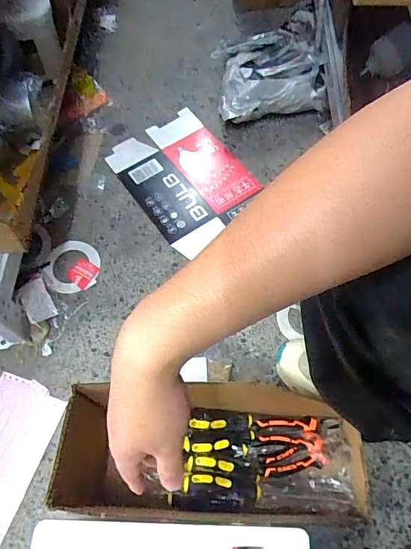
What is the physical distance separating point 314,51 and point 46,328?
2.754 ft

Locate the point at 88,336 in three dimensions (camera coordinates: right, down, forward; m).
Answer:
(-0.219, 0.115, 0.812)

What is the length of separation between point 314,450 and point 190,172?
619 mm

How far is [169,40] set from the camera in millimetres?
1175

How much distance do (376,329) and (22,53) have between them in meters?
0.853

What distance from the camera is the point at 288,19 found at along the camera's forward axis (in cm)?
117.9

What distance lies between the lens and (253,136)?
100.9 centimetres

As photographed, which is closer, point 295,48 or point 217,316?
point 217,316

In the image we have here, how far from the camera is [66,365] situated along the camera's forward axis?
0.787 metres

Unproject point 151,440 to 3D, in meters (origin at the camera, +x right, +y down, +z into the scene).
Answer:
(-0.038, 0.117, 0.306)

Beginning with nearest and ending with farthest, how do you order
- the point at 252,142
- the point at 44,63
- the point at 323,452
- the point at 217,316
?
the point at 217,316 < the point at 323,452 < the point at 44,63 < the point at 252,142

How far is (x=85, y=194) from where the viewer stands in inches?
37.34

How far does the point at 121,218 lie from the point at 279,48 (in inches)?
21.43

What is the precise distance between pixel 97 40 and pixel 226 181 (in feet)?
1.946

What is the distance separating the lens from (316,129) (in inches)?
39.85

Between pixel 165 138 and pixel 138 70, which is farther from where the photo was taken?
pixel 138 70

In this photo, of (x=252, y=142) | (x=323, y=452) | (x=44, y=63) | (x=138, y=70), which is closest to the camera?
(x=323, y=452)

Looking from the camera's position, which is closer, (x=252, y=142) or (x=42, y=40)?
(x=42, y=40)

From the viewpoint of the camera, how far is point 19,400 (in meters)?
0.764

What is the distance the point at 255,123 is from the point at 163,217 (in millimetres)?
325

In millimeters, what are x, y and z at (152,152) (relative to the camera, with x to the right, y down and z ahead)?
(-123, -282, 999)

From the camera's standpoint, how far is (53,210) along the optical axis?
3.041 ft

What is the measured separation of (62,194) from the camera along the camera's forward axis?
0.942m
